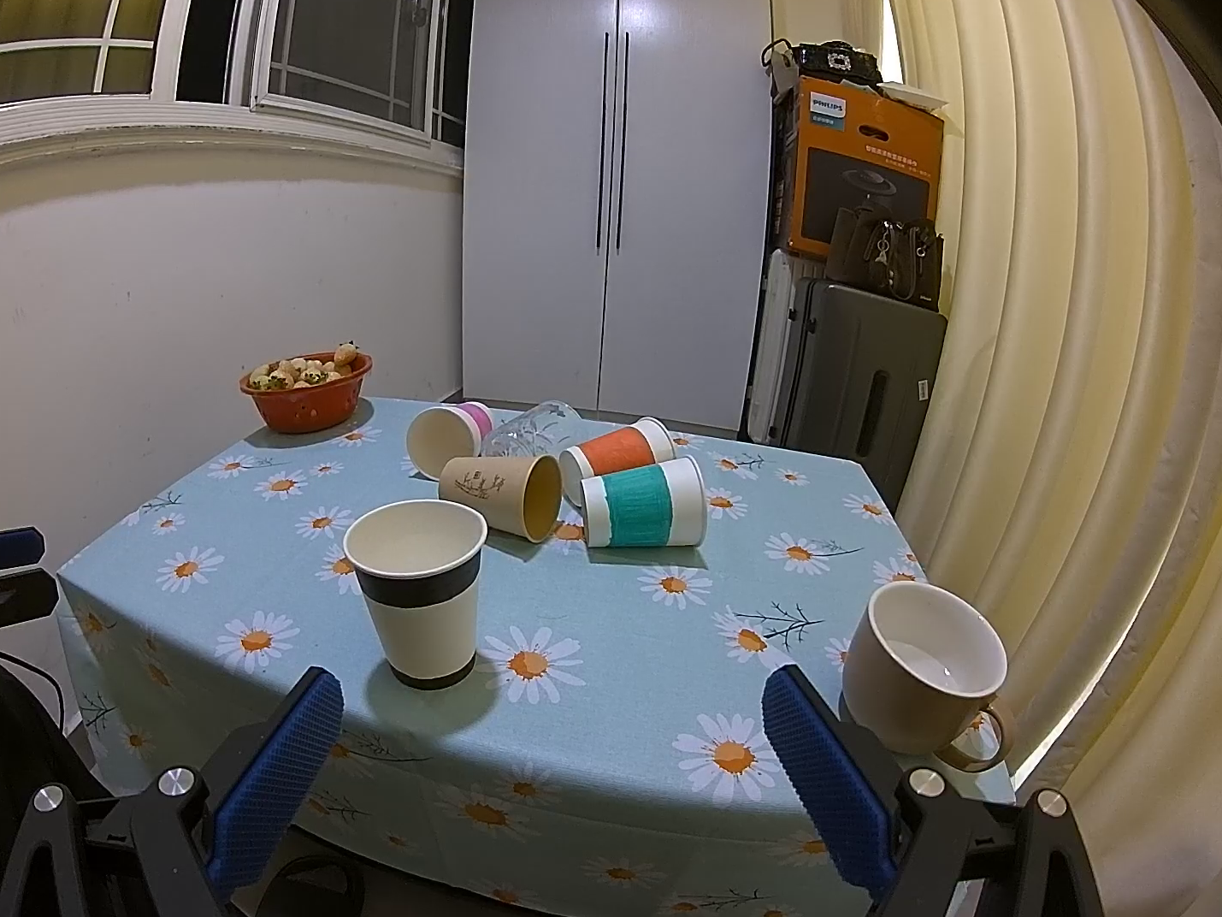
Moving the beige mug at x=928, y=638 so it sits at the orange-sleeved cup at x=638, y=445: farther from the camera, or closer to the camera?
farther
Can you tell me if the brown paper cup at x=514, y=495 is narrow enough for a gripper that opens to 8 centimetres? Yes or no?
yes
Would you say the teal-sleeved cup at x=647, y=506 is narrower than 4 centimetres? Yes or no?
no
Would a finger opening of 11 centimetres be too small for the black-banded white paper cup at x=415, y=553? Yes or no?
no
Which way, left or right, should the beige mug be dragged across the image to reach the black-banded white paper cup at x=415, y=553?
left
Relative to the camera, is the black-banded white paper cup at x=415, y=553 closer or farther than the orange-sleeved cup at x=638, y=445?
closer
